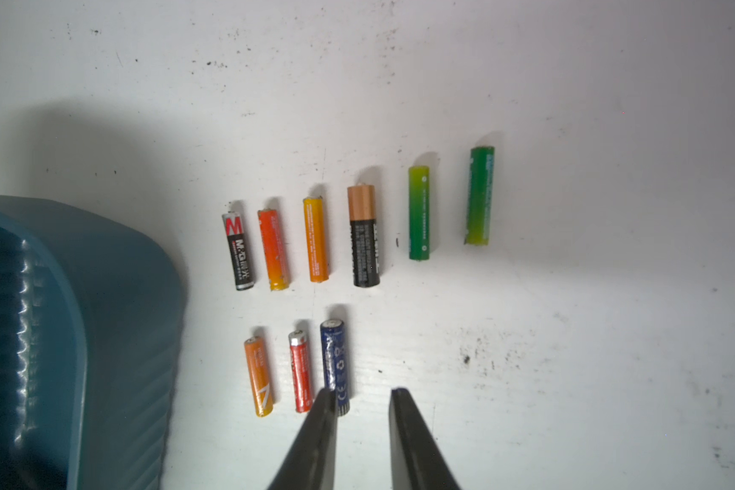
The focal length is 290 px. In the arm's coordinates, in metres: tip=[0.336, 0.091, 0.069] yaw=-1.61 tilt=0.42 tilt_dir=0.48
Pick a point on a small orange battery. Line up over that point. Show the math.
Small orange battery: pixel (254, 344)
Where the gripper would land: (381, 329)
Offset right in the picture ≈ -0.075 m
Offset up in the picture ≈ -0.013 m
Picture right, in the arm's axes = (cos(yaw), sin(yaw)) = (cos(-1.61), sin(-1.61)) = (-0.039, -0.999)
Picture up, in the arm's axes = (-sin(yaw), cos(yaw)) = (0.999, -0.039)
Move = offset right × picture right + offset up × picture up = -0.075 × (-0.039, -0.999) + (-0.013) × (0.999, -0.039) = (-0.010, 0.075) m
New position = tip + move = (0.336, 0.091) + (-0.010, 0.075) = (0.326, 0.166) m
Length of the move = √((-0.010)² + 0.075²) = 0.076 m
Lined up before moving (within 0.02 m)? 0.076 ≥ 0.02, so no
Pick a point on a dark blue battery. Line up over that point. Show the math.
Dark blue battery: pixel (333, 341)
Where the gripper would land: (381, 329)
Offset right in the picture ≈ -0.025 m
Offset up in the picture ≈ -0.005 m
Picture right, in the arm's axes = (cos(yaw), sin(yaw)) = (cos(-1.61), sin(-1.61)) = (-0.039, -0.999)
Picture up, in the arm's axes = (-sin(yaw), cos(yaw)) = (0.999, -0.039)
Move = offset right × picture right + offset up × picture up = -0.025 × (-0.039, -0.999) + (-0.005) × (0.999, -0.039) = (-0.004, 0.025) m
New position = tip + move = (0.336, 0.091) + (-0.004, 0.025) = (0.332, 0.116) m
Length of the move = √((-0.004)² + 0.025²) = 0.025 m
Lined up before moving (within 0.02 m)? 0.025 ≥ 0.02, so no
